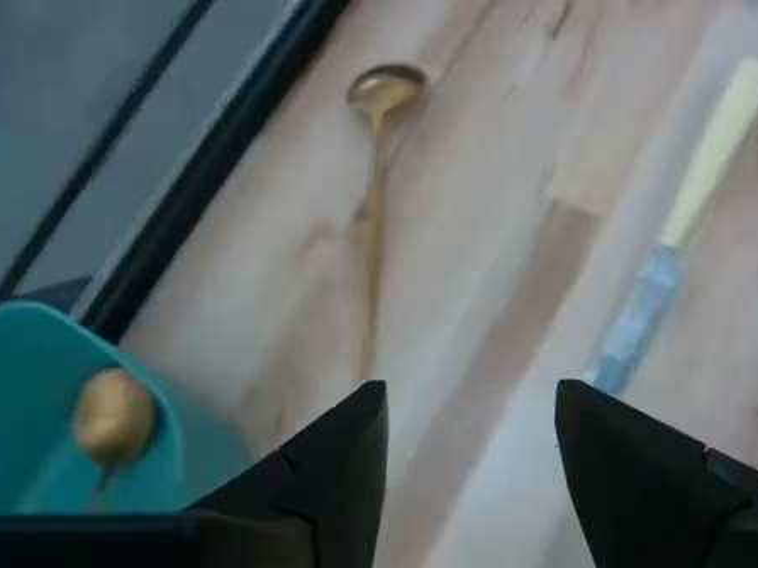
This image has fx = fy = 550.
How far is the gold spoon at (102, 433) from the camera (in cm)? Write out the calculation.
True size ≈ 4.2 cm
Edges: (75, 412), (135, 459)
Apparent size = √((135 - 75)² + (459 - 412)²) = 76 px
Distance = focal length · true size / apparent size = 550 · 4.2 / 76 = 30.4 cm
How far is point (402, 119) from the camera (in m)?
0.34
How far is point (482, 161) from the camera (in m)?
0.31
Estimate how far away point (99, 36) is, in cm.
181.3
